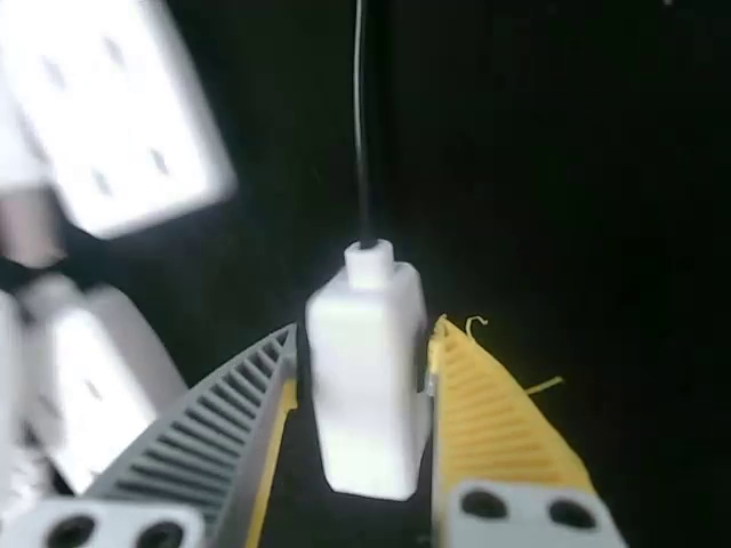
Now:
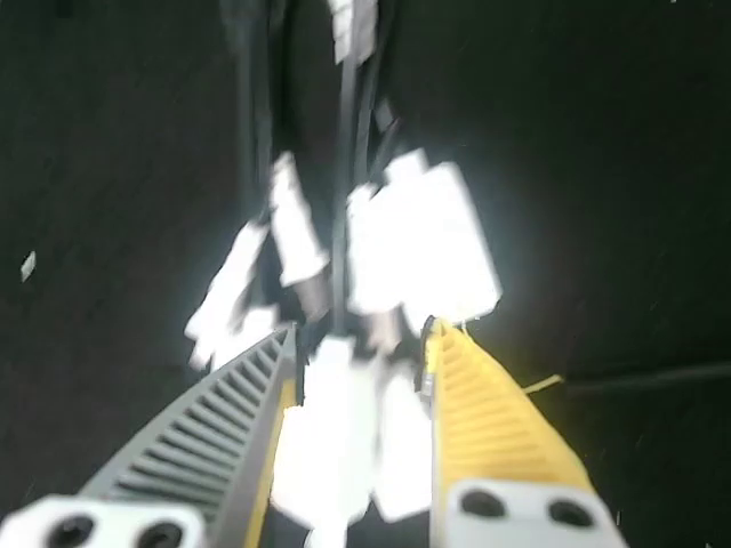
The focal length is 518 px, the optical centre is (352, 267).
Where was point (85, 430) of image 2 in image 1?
out of view
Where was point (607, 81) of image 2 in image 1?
out of view
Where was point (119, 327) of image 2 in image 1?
out of view
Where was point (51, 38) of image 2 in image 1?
out of view
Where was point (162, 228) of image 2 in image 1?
out of view
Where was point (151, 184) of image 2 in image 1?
out of view
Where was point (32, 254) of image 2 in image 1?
out of view
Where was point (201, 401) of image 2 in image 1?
on the gripper
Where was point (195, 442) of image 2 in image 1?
on the gripper
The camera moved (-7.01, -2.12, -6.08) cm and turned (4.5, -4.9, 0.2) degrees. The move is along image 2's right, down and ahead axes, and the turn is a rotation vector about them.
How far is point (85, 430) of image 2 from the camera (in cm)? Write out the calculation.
In image 1: out of view, so can't triangulate
Depth by eye ≈ 21.9 cm
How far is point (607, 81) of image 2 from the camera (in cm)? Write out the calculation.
In image 1: out of view, so can't triangulate
Depth by eye ≈ 17.7 cm
